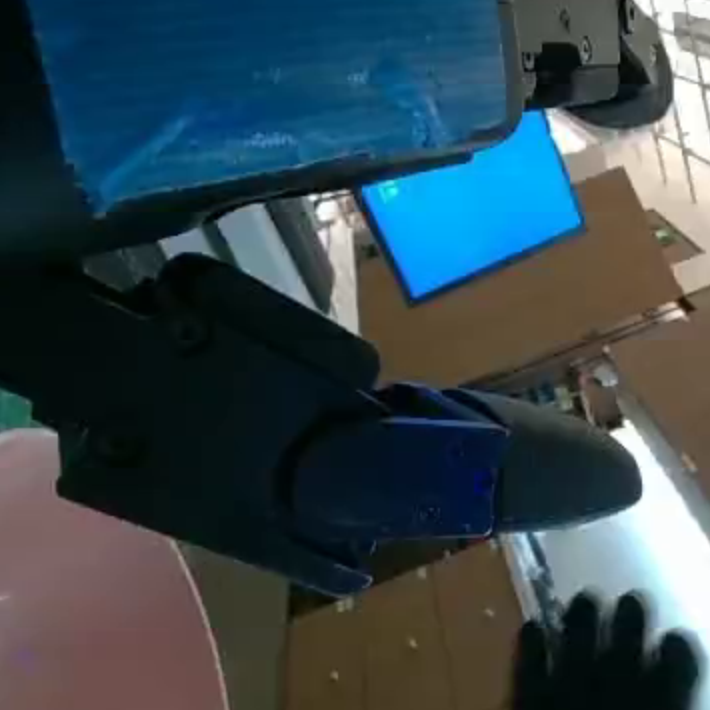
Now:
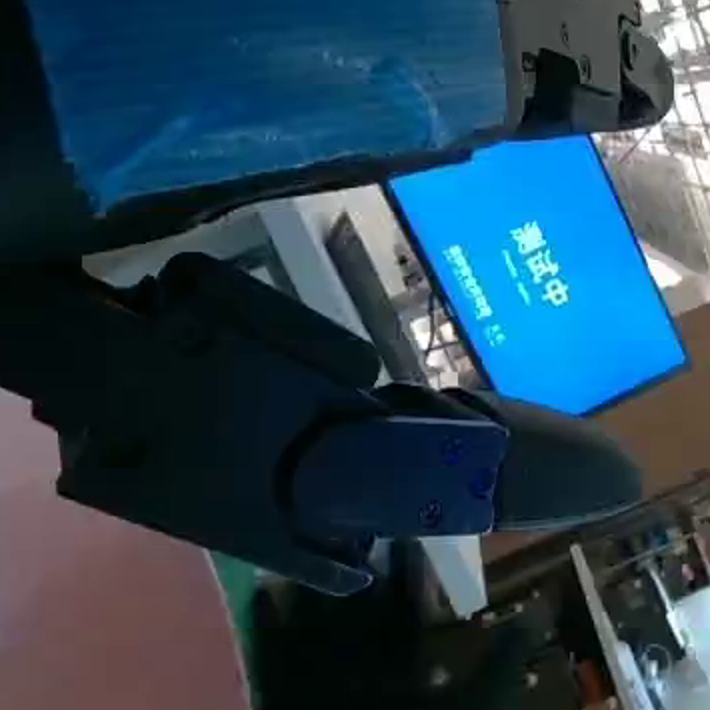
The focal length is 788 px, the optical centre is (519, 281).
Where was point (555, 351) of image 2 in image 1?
[450, 209]
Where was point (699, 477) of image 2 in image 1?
[587, 339]
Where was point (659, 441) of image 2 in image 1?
[552, 303]
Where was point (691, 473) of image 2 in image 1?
[580, 334]
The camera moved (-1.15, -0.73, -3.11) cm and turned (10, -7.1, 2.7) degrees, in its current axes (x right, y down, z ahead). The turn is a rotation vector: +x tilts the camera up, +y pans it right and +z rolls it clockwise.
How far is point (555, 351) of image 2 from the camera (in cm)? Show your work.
Match in image 1: (450, 209)
Lens distortion: small
Corrected for the turn = (450, 209) rotated by (-10, 7.1, -2.7) degrees = (548, 348)
Parallax in x = 548 − 555 = -7 px, too small to triangulate
Depth ≈ 134.0 cm
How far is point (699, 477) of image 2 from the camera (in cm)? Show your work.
Match in image 1: (587, 339)
Lens distortion: small
Corrected for the turn = (587, 339) rotated by (-10, 7.1, -2.7) degrees = (697, 477)
Parallax in x = 697 − 699 = -2 px, too small to triangulate
Depth ≈ 351.0 cm
